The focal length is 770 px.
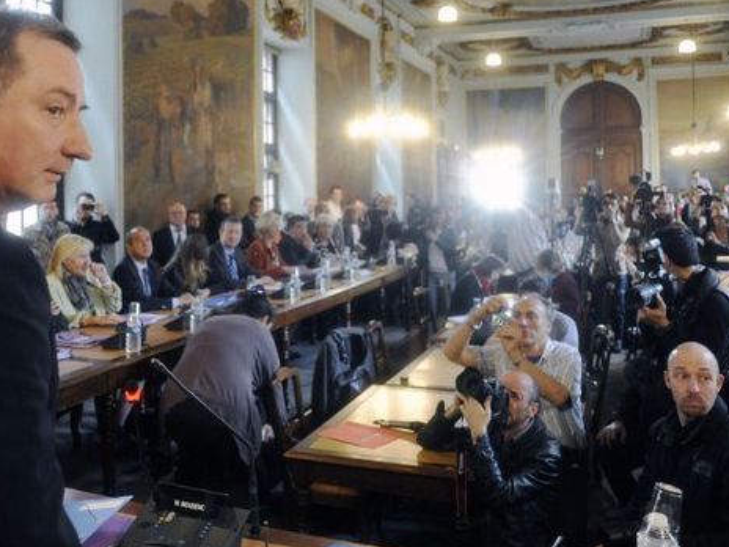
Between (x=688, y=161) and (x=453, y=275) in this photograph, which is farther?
(x=688, y=161)

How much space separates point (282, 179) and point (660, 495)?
10580mm

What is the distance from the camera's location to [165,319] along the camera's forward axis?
590 cm

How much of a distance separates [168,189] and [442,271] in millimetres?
3801

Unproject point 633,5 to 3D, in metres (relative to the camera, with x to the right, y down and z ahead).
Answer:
(5.38, -5.36, 15.65)

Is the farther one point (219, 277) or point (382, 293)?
point (382, 293)

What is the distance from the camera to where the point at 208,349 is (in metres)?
3.88

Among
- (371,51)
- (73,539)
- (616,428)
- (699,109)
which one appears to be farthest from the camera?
(699,109)

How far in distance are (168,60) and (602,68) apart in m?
15.0

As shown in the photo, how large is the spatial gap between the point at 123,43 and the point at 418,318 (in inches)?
172

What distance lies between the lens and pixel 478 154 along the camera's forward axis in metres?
22.0

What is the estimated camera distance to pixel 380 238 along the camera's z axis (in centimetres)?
1206

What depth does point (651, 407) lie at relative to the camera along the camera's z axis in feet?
13.5

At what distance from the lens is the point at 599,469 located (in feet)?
14.4

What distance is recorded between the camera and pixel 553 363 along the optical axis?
3828 millimetres

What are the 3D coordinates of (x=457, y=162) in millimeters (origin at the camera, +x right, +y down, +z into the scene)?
(2512, -2986, 20947)

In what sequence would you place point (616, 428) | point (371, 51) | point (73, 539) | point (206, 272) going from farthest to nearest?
point (371, 51)
point (206, 272)
point (616, 428)
point (73, 539)

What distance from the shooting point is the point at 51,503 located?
89cm

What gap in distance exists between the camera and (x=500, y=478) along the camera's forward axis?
295cm

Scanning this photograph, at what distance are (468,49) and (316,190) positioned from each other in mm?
9236

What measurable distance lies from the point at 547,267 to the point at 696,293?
6.87ft

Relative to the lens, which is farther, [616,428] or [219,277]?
[219,277]

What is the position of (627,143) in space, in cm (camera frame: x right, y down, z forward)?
(705, -348, 2106)
